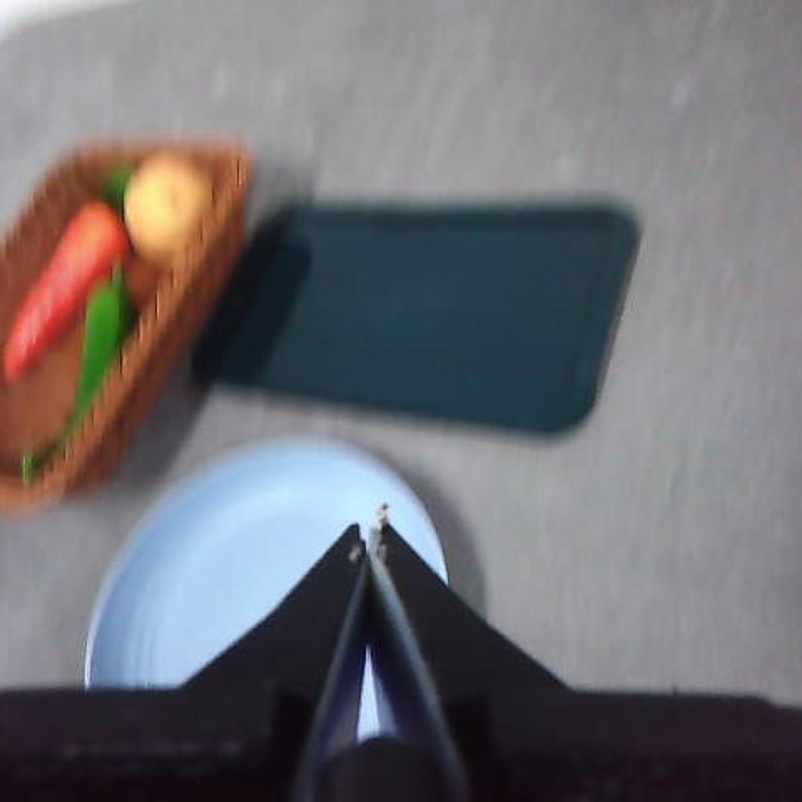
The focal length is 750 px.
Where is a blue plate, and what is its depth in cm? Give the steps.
Pixel: (228, 543)
Opposite edges: (94, 613), (407, 487)
Size in the image = sqrt((407 - 94)^2 + (613 - 487)^2) = 337 px
True size ≈ 18.7 cm
Depth = focal length * true size / size in the image = 750 * 18.7 / 337 = 41.6 cm
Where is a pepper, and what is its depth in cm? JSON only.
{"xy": [109, 316], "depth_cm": 51.5}
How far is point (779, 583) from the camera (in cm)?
32.5
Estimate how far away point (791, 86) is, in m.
0.45
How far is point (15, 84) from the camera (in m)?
0.84
